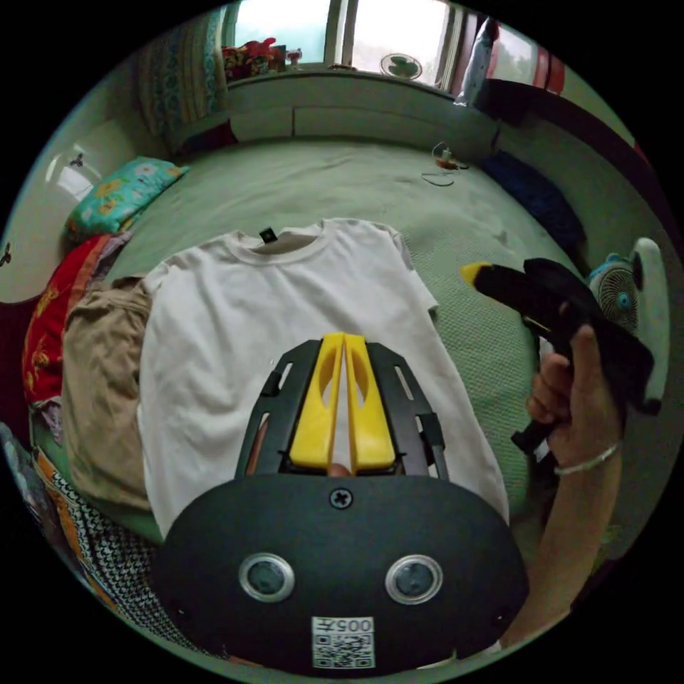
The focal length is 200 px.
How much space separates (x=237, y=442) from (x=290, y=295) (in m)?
0.24

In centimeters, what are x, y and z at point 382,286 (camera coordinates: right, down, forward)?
(6.5, -10.7, 33.7)

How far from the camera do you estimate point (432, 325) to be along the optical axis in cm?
30.5

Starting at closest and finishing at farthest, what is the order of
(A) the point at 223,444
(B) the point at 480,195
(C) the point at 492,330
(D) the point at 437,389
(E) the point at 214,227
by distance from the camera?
(A) the point at 223,444
(D) the point at 437,389
(C) the point at 492,330
(E) the point at 214,227
(B) the point at 480,195

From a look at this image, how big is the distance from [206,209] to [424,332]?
0.69 meters

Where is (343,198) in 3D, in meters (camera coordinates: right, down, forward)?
(-0.007, -0.413, 0.468)

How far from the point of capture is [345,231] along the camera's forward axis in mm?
381

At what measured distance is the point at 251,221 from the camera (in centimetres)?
39.7

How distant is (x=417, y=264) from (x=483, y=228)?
368 millimetres

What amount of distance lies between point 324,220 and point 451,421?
458 mm

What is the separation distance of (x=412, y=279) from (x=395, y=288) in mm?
42

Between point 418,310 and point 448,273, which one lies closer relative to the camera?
point 418,310

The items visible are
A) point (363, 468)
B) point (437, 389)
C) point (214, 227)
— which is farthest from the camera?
point (214, 227)

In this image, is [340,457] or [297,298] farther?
[297,298]

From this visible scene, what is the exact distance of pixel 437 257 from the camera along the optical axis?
38.3 cm

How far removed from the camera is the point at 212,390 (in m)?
0.25

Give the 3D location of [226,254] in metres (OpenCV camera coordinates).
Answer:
(-0.237, -0.185, 0.336)

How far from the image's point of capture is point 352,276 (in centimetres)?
34.1

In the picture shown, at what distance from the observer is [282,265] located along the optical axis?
338 mm

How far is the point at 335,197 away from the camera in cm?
46.7

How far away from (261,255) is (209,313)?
144 millimetres

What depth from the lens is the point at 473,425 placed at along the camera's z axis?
0.828 ft

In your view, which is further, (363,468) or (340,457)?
(340,457)
